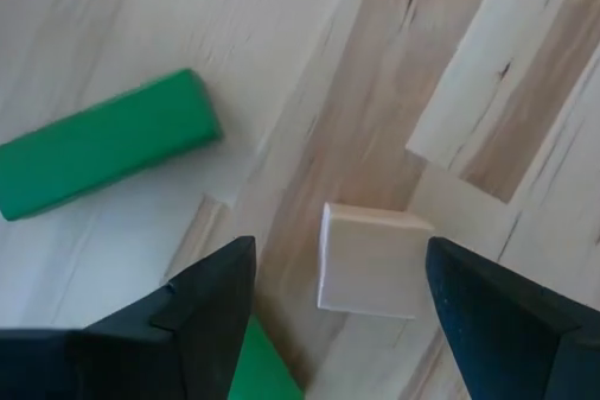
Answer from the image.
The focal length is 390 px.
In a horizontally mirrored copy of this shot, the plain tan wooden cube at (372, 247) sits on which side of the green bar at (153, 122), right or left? left
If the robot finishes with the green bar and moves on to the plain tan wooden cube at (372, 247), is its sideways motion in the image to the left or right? right
